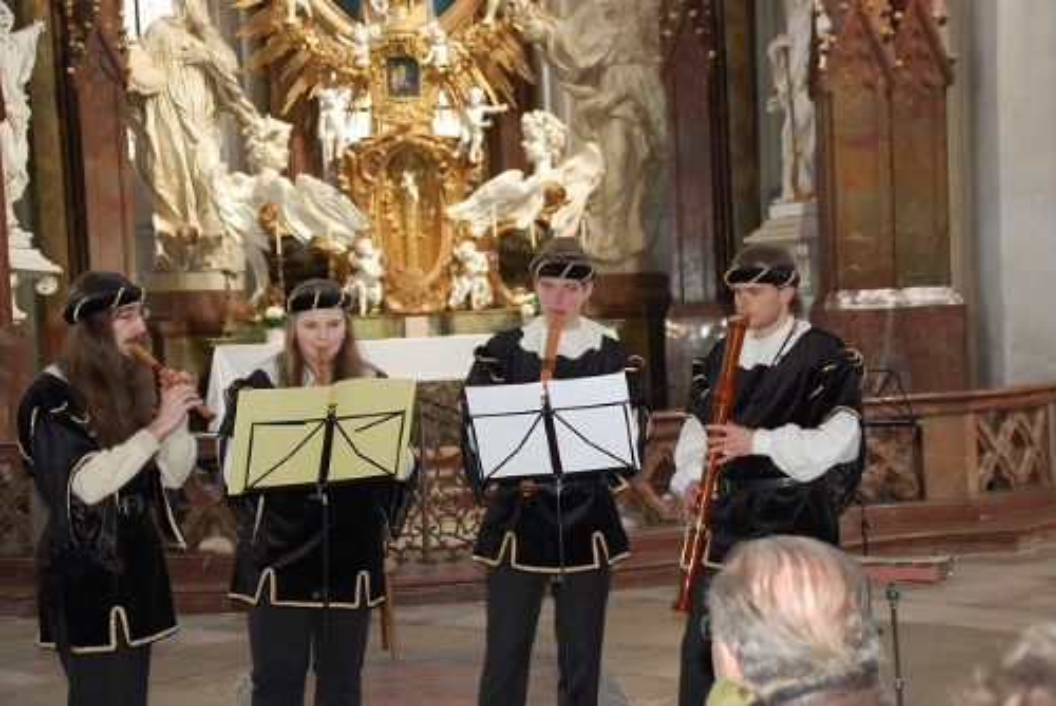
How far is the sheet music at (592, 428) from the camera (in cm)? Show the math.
Edge pixels: (589, 377), (600, 471)
Physical size ≈ 30.3 cm
Size in the image = √((600 - 589)² + (471 - 377)²) = 95 px
Focal length ≈ 1730 px
Distance from the camera = focal length × physical size / size in the image = 1730 × 30.3 / 95 = 551.8 cm
